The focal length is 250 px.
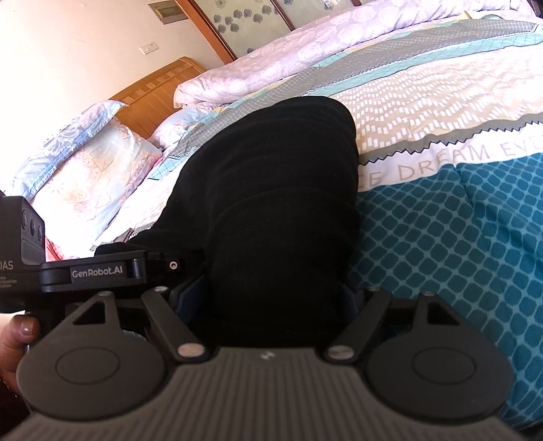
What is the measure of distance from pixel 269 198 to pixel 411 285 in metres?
0.10

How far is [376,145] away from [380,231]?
12.4cm

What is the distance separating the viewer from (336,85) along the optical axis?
0.48 meters

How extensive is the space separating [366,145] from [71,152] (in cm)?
100.7

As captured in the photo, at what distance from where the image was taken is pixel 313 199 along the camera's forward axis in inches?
5.30

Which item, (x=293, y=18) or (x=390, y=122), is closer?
(x=390, y=122)

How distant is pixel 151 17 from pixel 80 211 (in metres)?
1.95

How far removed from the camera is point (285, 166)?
15.0 cm

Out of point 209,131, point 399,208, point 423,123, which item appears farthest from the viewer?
point 209,131

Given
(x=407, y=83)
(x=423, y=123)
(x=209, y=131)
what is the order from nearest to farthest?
(x=423, y=123)
(x=407, y=83)
(x=209, y=131)

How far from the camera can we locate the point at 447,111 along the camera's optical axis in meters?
0.21

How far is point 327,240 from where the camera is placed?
127 millimetres

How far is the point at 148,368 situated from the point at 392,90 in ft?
1.42

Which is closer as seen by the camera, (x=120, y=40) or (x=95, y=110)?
(x=95, y=110)

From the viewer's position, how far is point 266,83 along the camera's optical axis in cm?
101.5

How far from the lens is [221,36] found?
204.3cm

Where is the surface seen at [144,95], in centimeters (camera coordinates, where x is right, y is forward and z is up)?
(-79.3, 138.8, 80.4)

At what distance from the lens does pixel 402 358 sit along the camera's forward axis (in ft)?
0.16

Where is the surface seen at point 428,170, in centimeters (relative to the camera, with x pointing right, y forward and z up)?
(13.6, 17.9, 4.0)

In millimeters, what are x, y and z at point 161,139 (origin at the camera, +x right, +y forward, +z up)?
(-512, 1129, 387)

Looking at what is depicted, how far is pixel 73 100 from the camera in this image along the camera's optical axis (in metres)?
1.08

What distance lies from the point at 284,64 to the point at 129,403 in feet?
3.75

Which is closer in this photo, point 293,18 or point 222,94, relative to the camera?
point 222,94
